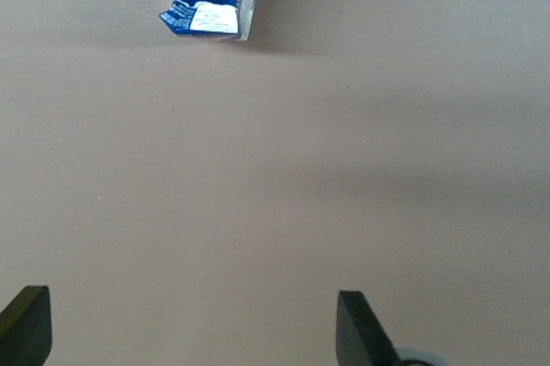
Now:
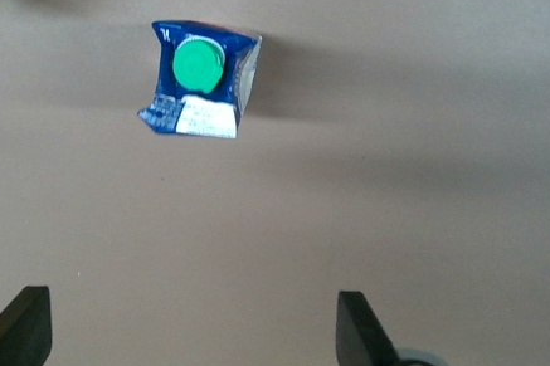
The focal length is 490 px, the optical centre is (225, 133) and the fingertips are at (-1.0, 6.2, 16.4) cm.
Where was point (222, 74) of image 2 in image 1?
out of view
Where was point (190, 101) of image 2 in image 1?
[201, 7]
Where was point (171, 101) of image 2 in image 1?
[186, 6]
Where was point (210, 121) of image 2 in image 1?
[217, 20]
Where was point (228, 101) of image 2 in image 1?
[231, 4]
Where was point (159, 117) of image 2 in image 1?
[176, 19]
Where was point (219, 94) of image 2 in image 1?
out of view
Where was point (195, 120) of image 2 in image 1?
[205, 20]
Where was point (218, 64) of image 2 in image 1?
out of view
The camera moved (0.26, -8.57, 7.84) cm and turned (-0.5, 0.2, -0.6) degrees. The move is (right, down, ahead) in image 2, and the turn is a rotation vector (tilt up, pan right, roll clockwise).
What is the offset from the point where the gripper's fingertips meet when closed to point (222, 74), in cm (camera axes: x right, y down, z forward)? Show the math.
Same point in image 1: out of view, so can't triangulate
Depth by eye: about 30.3 cm
Right of the camera = (x - centre x) * depth / focal length = (222 - 225) * 30.3 / 490 = -0.2 cm
Down from the camera = (y - centre y) * depth / focal length = (74 - 133) * 30.3 / 490 = -3.6 cm
Offset = (right, down, depth) - fingertips = (-0.2, -3.6, 30.3) - (-1.0, 6.2, 16.4) = (0.8, -9.8, 13.9) cm
Would closing now pinch that exact spot? no
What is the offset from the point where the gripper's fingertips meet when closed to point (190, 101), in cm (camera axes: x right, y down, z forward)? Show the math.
Same point in image 1: (201, 7)
Lens distortion: small
Without the rotation = (201, 7) rotated by (0.5, -0.2, 0.6) degrees = (201, 2)
Parallax in y = 2 - 101 = -99 px
Pixels from centre = 2 - 133 = -131 px
Depth = (focal length * move down - pixels from centre * move ahead) / parallax = (490 * (-8.57) - (-131) * 7.84) / (-99) = (-4199.3 - (-1027.04)) / (-99) = -3172.26 / (-99) = 32.0 cm
Right of the camera = (x - centre x) * depth / focal length = (190 - 225) * 32.0 / 490 = -2.3 cm
Down from the camera = (y - centre y) * depth / focal length = (101 - 133) * 32.0 / 490 = -2.1 cm
Offset = (right, down, depth) - fingertips = (-2.3, -2.1, 32.0) - (-1.0, 6.2, 16.4) = (-1.3, -8.3, 15.6) cm
Would closing now pinch that exact spot? no
